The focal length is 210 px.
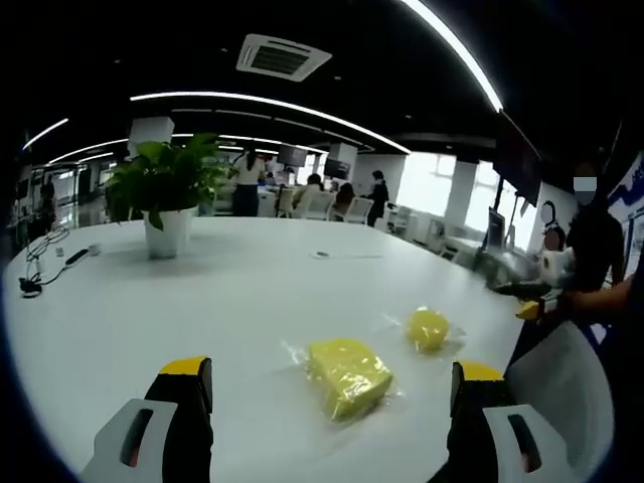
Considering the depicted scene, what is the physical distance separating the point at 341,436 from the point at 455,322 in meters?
0.379

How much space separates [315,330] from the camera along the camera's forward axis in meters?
0.327

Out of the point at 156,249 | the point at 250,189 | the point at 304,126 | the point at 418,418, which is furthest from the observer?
the point at 304,126

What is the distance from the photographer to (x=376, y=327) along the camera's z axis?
36.6cm

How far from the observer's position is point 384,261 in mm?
751

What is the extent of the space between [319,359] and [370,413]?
0.090 meters

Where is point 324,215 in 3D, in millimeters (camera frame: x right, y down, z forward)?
(-108, -630, 2872)

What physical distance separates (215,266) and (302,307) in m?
0.245

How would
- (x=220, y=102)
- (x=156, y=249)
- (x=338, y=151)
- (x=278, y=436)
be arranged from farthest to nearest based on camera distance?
1. (x=338, y=151)
2. (x=220, y=102)
3. (x=156, y=249)
4. (x=278, y=436)

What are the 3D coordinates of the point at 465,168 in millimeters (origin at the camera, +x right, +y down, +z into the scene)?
(3227, -2267, 4068)

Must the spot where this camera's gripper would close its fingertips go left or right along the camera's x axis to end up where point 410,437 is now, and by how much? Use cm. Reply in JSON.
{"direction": "right", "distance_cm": 8.8}

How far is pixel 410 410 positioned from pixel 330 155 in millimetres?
6852

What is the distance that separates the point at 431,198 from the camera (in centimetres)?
490.9

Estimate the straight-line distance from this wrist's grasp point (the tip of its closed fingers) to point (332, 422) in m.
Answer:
0.131

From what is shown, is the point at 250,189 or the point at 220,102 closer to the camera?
the point at 250,189

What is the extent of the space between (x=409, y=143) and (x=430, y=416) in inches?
239.60

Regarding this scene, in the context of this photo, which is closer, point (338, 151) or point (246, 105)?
point (246, 105)

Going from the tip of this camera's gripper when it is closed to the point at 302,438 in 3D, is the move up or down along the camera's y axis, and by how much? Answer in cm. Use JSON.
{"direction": "down", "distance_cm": 12.2}

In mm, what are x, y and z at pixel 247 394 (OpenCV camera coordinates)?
(-94, 147, 188)

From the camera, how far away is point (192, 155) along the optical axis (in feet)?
1.224

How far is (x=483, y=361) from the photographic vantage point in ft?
0.958

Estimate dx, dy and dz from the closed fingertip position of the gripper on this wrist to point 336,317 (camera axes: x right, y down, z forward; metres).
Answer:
(0.010, 0.049, 0.250)

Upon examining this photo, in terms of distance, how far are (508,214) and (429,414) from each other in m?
4.761

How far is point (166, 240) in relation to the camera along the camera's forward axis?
418mm

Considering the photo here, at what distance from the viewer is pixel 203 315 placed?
290 millimetres

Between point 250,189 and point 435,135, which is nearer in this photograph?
point 250,189

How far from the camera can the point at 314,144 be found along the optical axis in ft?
20.014
